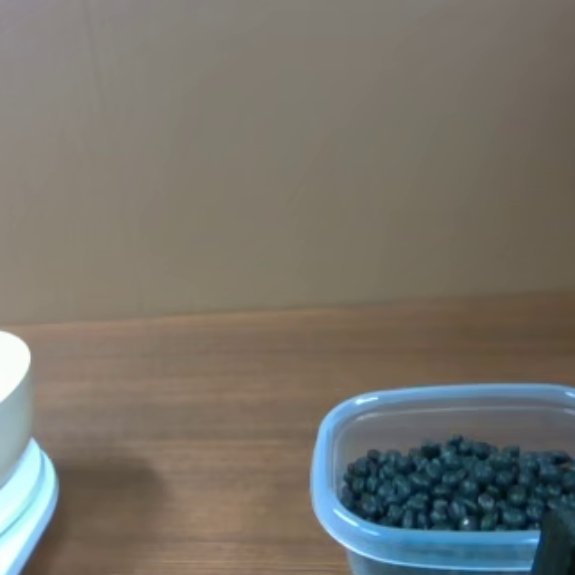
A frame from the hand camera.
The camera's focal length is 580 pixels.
> fingertips to the small round black beads at pixel [477, 488] under 12 cm? Reply YES or NO.
NO
